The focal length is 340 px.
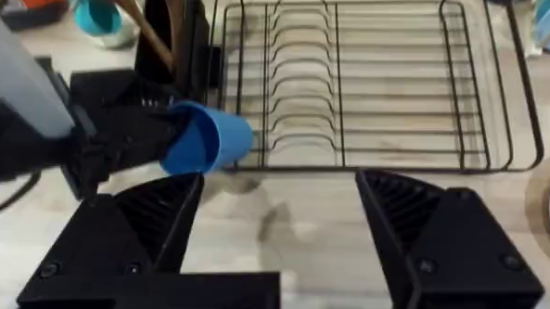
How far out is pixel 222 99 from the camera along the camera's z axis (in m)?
0.497

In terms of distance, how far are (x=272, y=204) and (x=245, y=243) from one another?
61 mm

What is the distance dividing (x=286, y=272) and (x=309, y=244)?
0.150ft

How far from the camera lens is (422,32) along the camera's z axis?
1.684 feet

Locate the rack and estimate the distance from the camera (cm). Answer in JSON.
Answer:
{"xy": [373, 86], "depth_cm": 49.3}

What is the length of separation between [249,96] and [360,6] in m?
0.229

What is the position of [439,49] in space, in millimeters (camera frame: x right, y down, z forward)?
(246, -158, 505)

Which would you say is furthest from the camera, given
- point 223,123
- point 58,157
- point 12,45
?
point 223,123

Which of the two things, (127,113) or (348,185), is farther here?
(348,185)

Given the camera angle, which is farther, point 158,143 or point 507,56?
point 507,56

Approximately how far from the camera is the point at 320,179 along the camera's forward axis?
0.463 m

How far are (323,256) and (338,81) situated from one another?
248 millimetres

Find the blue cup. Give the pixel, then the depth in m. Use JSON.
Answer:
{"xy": [209, 136], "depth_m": 0.363}

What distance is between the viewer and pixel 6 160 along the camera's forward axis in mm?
214

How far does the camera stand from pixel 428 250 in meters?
0.118

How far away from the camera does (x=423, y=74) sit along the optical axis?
0.495 m

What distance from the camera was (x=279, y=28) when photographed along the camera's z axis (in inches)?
20.69

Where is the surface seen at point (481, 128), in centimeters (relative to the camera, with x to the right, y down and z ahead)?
(28.7, -3.6, 46.9)

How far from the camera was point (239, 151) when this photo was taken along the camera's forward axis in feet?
1.162
